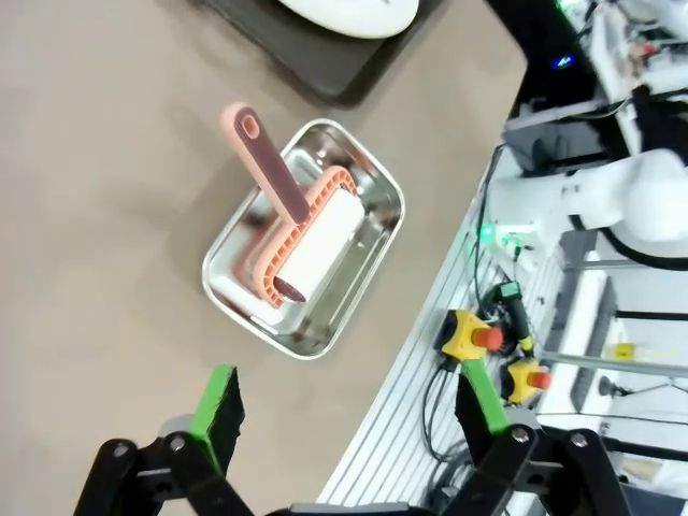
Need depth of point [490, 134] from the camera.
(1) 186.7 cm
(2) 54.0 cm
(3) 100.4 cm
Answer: 2
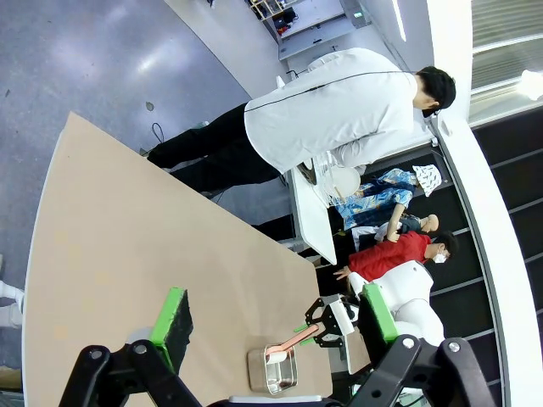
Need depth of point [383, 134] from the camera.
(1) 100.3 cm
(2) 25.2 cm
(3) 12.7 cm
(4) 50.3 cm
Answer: 1
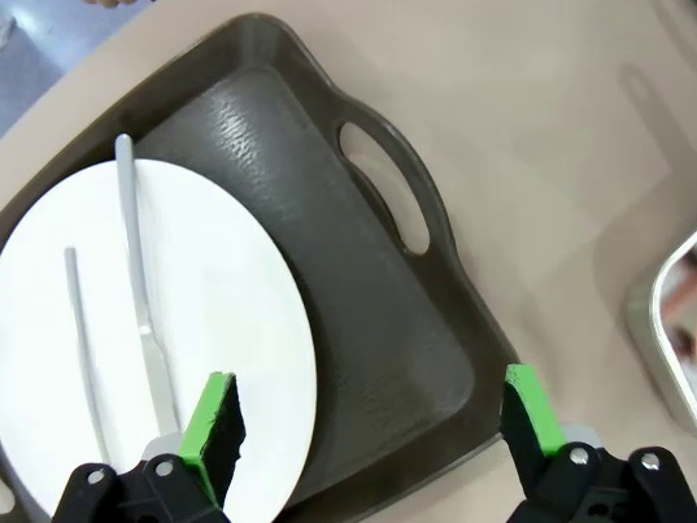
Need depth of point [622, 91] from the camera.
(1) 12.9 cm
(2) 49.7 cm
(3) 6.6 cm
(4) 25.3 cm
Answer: 4
